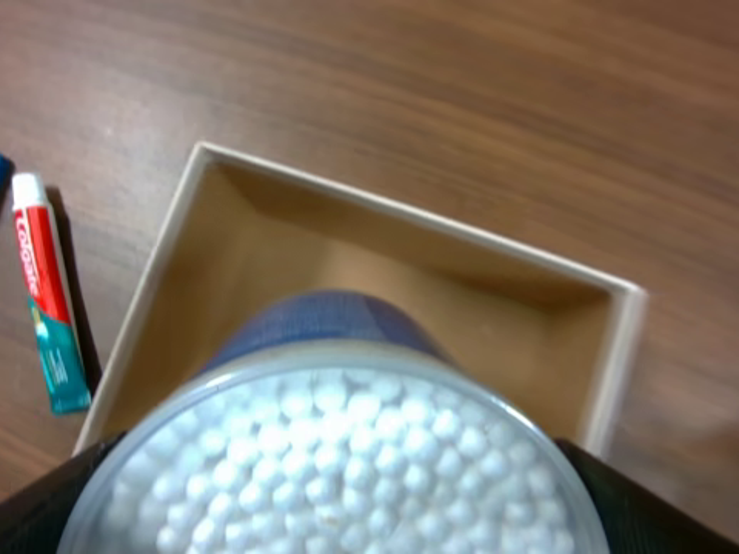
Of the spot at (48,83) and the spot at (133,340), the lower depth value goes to the spot at (133,340).
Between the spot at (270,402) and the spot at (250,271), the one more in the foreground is the spot at (270,402).
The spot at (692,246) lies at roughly 30 centimetres from the camera.
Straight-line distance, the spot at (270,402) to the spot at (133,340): 15 centimetres.
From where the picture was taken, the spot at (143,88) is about 32 centimetres away.
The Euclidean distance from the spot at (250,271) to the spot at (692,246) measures 26 centimetres.
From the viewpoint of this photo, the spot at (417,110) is 31 centimetres away.
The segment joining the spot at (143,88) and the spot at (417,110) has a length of 18 centimetres.
